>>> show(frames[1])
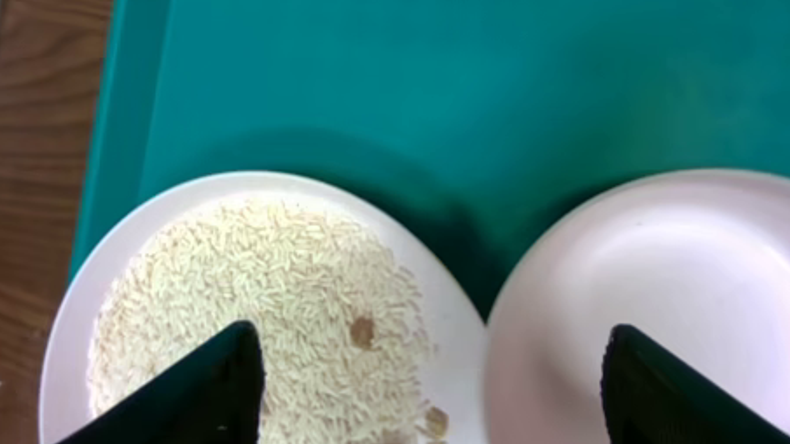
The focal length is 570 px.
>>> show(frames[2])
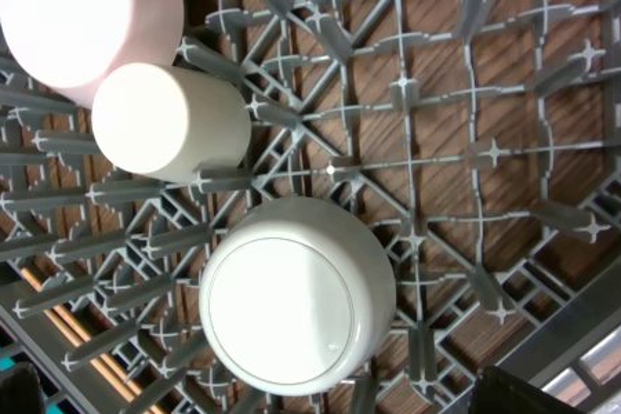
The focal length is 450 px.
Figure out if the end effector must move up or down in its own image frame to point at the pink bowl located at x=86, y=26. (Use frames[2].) up
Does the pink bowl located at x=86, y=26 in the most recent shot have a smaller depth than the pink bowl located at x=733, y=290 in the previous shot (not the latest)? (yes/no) no
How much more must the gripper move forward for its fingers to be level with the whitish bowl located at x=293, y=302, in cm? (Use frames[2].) 12.6 centimetres
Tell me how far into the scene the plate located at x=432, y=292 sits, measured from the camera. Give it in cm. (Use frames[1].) 19.1 centimetres
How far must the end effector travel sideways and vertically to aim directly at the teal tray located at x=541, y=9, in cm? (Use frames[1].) right 3.9 centimetres / up 3.2 centimetres
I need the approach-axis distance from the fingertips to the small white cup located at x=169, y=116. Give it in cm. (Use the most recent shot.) 15.7 centimetres
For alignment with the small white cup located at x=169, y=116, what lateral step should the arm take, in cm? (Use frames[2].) left 4.4 centimetres
